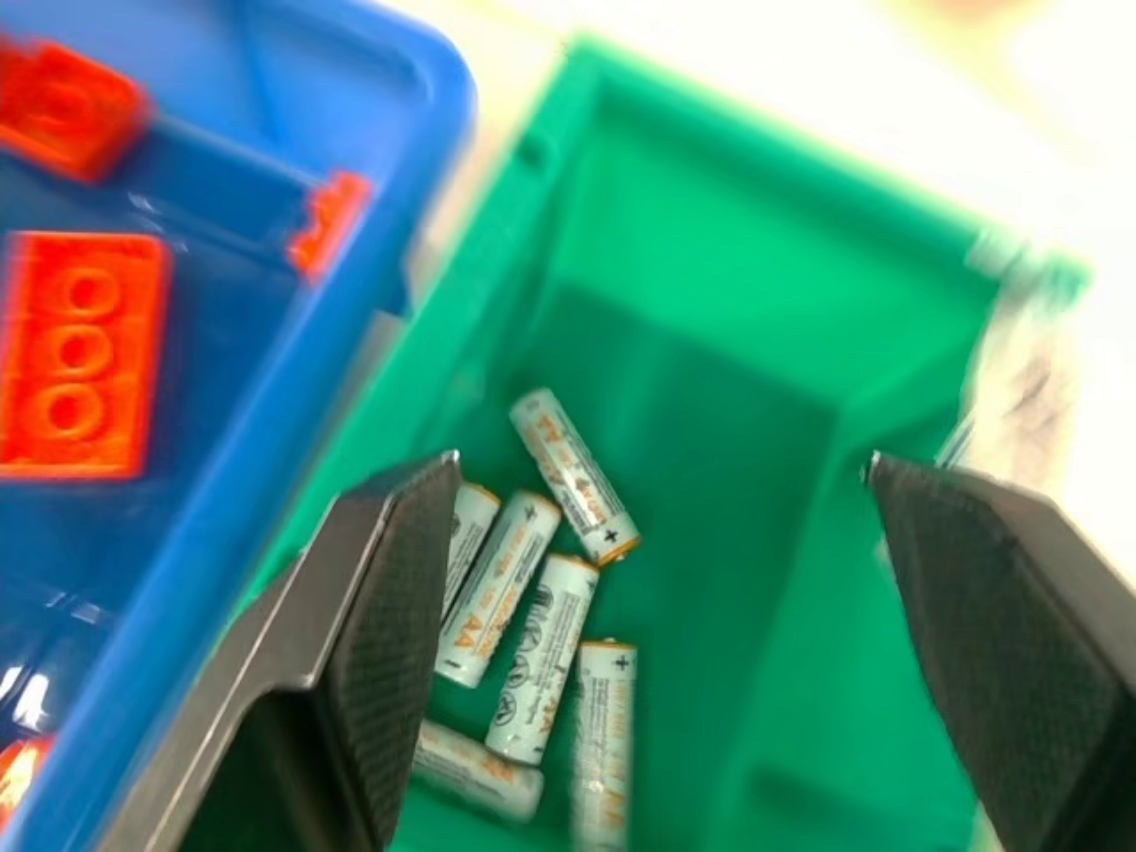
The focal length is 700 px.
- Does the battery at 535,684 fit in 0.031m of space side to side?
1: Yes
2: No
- 1
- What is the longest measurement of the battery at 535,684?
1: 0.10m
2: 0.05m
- 2
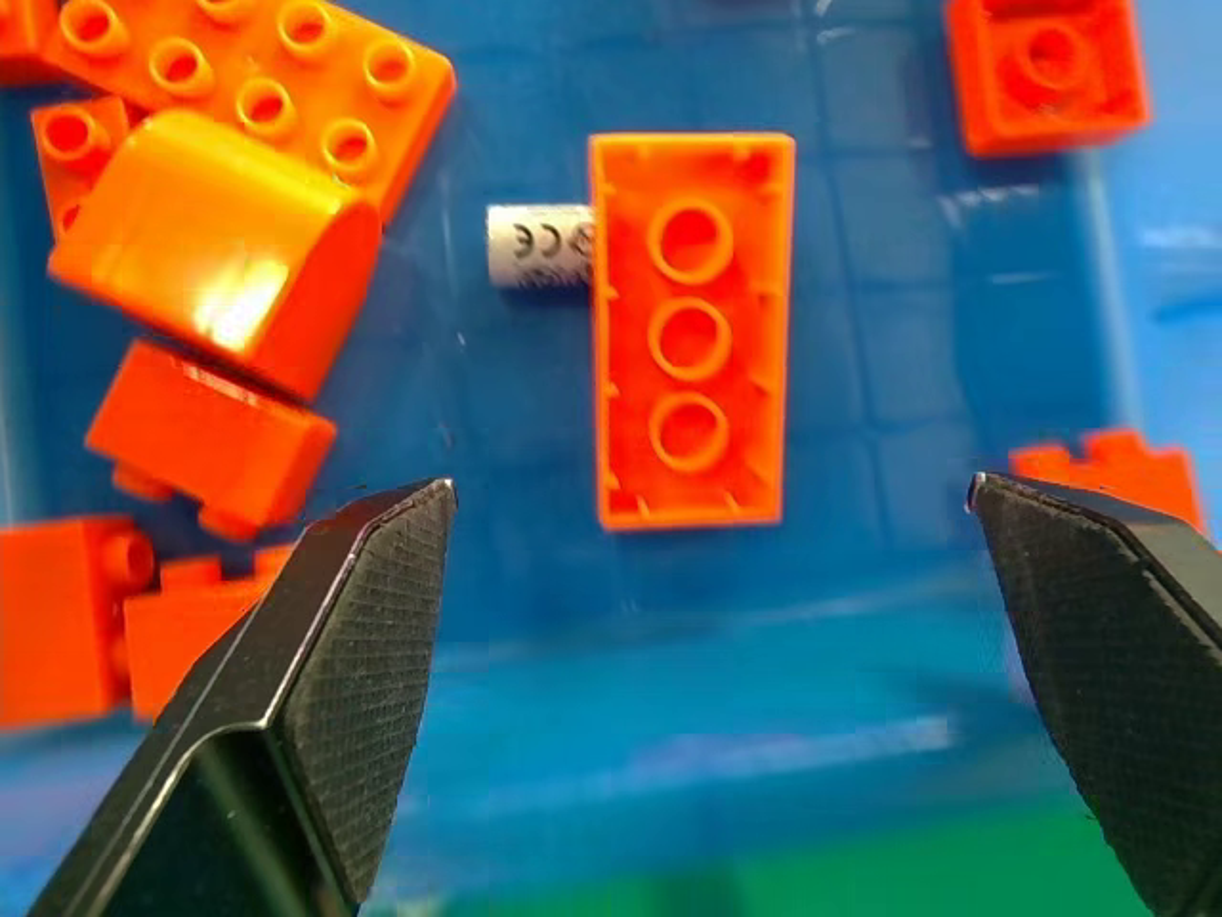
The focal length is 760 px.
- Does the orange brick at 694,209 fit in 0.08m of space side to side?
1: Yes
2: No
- 1
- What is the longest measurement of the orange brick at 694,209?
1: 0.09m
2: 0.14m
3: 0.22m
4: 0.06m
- 4
